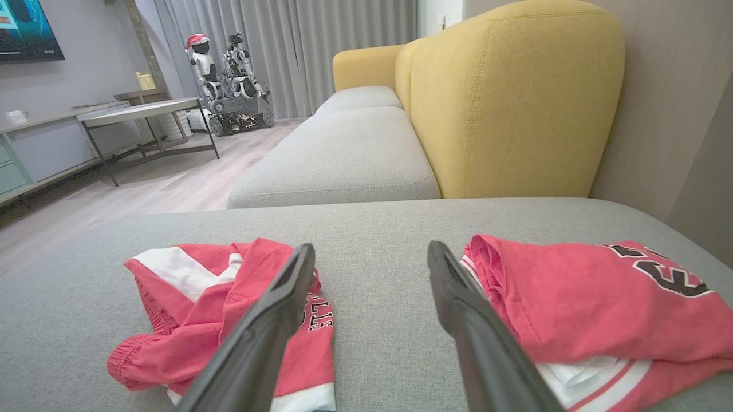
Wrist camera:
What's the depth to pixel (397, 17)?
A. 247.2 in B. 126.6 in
B
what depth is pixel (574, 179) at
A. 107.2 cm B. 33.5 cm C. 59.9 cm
C
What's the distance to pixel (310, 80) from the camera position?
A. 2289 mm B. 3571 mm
B
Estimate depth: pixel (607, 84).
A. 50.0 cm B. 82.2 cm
A
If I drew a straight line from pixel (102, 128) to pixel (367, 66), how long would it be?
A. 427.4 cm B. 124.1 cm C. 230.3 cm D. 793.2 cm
C
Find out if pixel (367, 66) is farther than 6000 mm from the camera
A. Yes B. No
B
